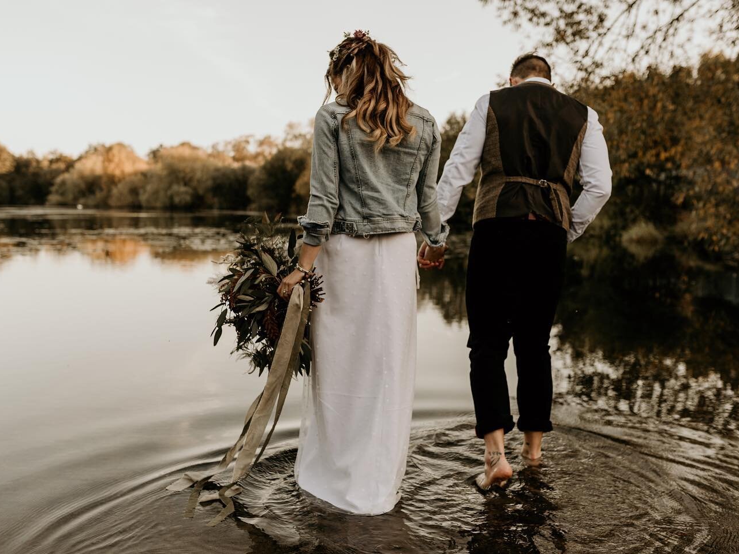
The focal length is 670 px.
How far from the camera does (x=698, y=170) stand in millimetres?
13625

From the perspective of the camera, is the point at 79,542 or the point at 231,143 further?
the point at 231,143

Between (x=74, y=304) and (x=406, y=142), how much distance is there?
769cm

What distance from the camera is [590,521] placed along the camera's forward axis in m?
3.08

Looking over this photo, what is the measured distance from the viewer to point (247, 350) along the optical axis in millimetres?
3564

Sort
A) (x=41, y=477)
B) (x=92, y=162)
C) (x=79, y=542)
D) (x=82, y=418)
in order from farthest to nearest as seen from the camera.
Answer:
1. (x=92, y=162)
2. (x=82, y=418)
3. (x=41, y=477)
4. (x=79, y=542)

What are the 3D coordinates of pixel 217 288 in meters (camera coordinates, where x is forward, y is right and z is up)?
(3.55, -0.80, -0.06)

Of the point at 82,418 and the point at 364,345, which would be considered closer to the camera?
the point at 364,345

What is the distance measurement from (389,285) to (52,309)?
7215mm

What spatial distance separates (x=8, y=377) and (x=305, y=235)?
3841 millimetres

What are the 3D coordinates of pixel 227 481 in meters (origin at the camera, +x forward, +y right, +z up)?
(3.51, -0.73, -1.06)

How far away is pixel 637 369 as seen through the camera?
625cm

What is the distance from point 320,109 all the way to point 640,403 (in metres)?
3.50

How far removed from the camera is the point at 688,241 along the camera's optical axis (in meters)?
21.8

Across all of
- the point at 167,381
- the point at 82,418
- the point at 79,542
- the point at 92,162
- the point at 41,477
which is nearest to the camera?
the point at 79,542

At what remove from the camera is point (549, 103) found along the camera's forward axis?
3584mm

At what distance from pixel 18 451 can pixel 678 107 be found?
1013cm

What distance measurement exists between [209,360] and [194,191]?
53.6 metres

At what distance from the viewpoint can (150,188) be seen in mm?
58838

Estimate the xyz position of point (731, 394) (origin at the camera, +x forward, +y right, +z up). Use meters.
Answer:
(5.44, 2.95, -0.96)

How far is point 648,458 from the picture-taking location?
3.88 metres

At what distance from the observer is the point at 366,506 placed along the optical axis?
126 inches

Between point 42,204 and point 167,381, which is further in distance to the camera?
point 42,204
